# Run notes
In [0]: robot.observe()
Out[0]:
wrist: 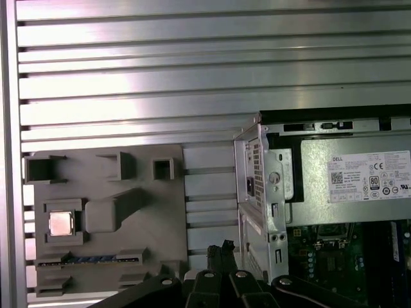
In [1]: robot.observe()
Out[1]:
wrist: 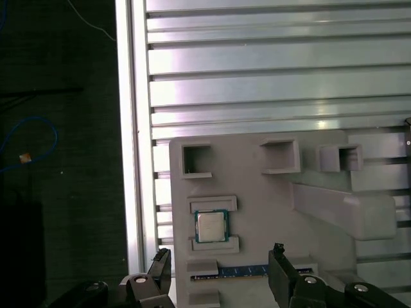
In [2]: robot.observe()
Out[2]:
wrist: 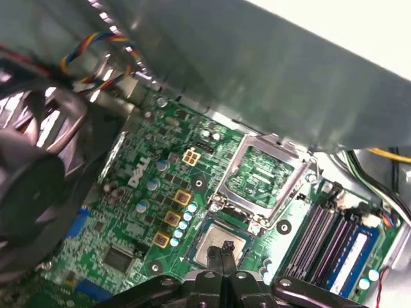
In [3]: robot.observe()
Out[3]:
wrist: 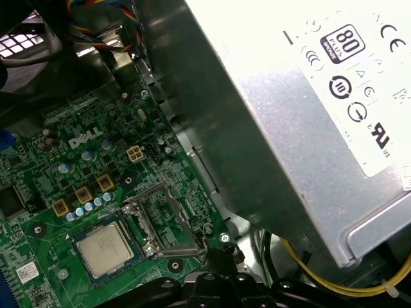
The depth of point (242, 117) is 3 inches.
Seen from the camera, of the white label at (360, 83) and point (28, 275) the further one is point (28, 275).
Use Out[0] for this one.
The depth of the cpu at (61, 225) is 14 inches.
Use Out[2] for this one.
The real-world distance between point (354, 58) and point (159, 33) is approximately 3 inches.
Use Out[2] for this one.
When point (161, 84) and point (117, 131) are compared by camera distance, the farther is point (161, 84).
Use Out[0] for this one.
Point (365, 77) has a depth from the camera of 15 inches.
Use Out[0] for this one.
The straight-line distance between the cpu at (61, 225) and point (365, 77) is 20 inches.
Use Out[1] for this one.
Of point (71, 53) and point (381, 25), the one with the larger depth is point (71, 53).
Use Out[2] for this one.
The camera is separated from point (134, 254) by 8 inches.
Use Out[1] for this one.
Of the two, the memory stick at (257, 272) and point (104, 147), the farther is point (104, 147).
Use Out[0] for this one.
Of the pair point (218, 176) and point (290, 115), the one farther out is point (218, 176).
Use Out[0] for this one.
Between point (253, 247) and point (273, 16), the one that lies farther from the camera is point (273, 16).
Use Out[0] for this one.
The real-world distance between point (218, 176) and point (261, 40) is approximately 9 inches.
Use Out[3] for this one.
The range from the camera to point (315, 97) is 3 inches.
